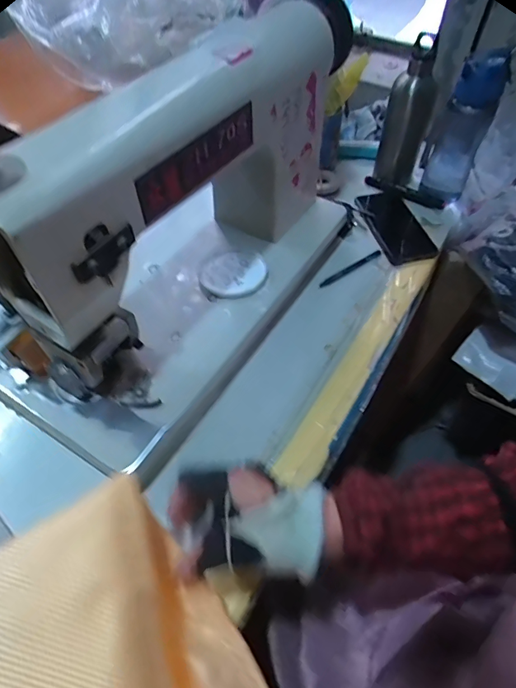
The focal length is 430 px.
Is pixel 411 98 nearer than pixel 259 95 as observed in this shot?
No

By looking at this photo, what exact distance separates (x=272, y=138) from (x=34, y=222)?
302 millimetres

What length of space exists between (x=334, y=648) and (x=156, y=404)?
318 mm

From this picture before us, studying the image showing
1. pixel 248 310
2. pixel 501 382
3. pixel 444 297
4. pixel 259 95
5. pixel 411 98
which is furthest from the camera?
pixel 444 297

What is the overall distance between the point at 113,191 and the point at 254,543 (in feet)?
0.939

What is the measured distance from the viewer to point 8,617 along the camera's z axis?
0.245 m

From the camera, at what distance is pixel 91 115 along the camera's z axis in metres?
0.330

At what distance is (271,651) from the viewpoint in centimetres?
48.0

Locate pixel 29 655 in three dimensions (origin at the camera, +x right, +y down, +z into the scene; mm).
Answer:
(-127, 173, 239)

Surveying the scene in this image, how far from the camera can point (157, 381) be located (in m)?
0.475

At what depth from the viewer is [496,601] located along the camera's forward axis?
1.316ft

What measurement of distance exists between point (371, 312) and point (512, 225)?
0.294 metres

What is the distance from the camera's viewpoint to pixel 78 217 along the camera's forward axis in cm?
31.6

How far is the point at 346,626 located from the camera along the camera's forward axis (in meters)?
0.474

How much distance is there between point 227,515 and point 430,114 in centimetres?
69.2

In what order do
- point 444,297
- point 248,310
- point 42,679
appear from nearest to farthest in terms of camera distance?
point 42,679, point 248,310, point 444,297

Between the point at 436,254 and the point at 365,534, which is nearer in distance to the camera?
the point at 365,534

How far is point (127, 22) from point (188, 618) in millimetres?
1034

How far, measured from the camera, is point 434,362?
1.050m

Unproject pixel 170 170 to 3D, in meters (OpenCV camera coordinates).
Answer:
(-0.076, -0.150, 0.371)

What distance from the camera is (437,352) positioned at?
101.3 centimetres

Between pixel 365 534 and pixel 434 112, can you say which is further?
pixel 434 112

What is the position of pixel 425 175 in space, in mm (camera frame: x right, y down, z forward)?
(297, -300, 763)
